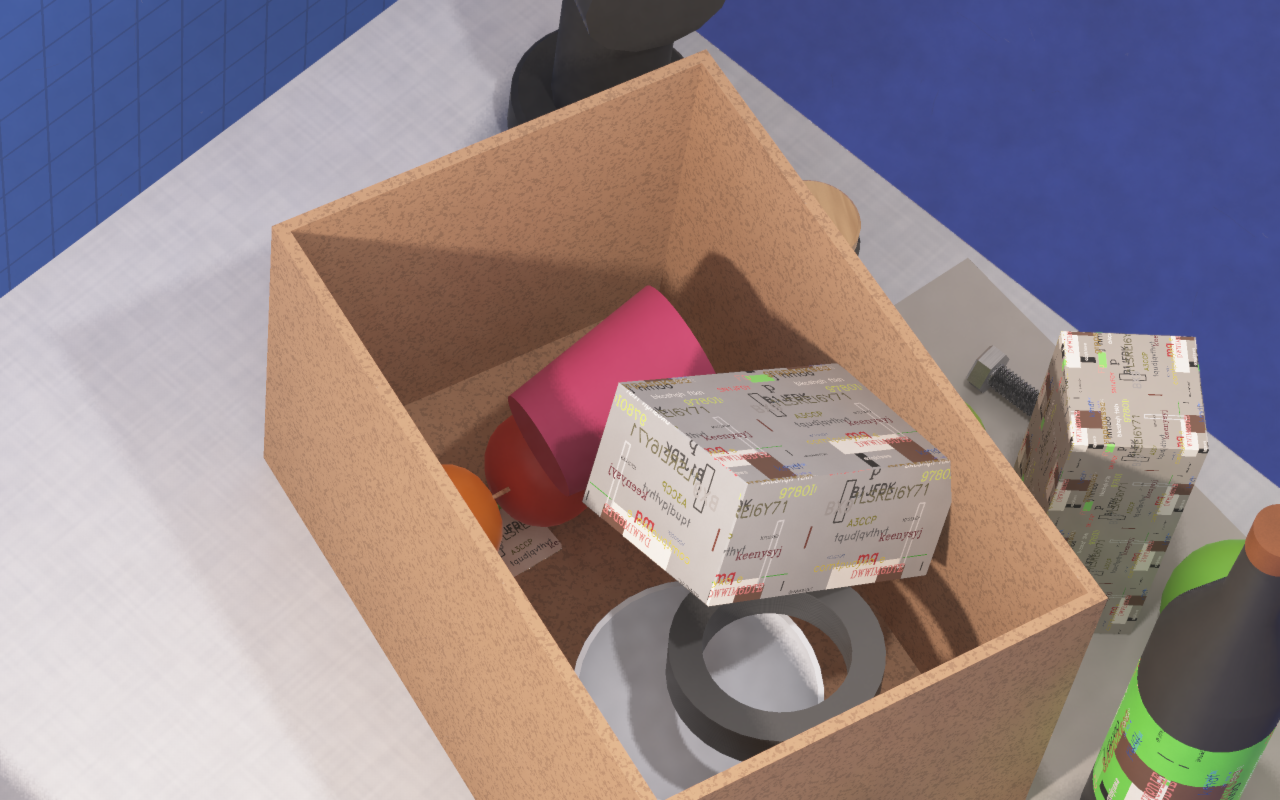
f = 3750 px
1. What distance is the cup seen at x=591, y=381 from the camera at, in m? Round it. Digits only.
2.0
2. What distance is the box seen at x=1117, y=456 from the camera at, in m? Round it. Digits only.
1.9
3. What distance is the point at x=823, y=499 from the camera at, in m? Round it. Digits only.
1.9
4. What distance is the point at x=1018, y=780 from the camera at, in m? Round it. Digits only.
2.0
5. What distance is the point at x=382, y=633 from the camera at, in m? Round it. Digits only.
2.0
